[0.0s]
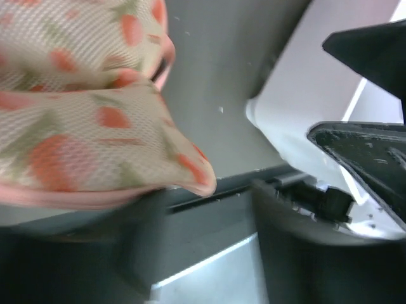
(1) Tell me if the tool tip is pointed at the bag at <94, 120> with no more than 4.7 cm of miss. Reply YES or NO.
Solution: NO
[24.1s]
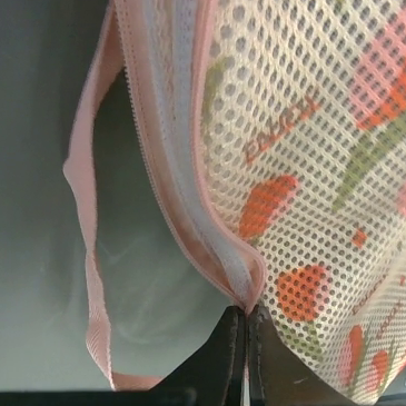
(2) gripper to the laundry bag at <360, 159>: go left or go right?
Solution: The answer is right.
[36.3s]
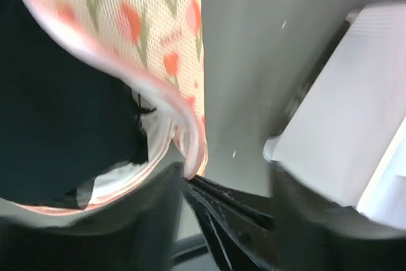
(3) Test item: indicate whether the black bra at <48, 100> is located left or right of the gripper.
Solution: The answer is left.
